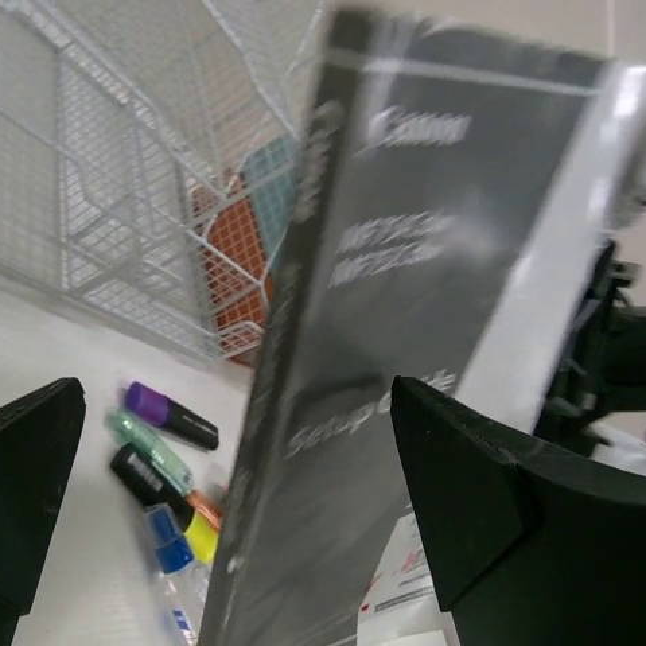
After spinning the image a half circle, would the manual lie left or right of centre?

left

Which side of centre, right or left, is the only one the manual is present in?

right

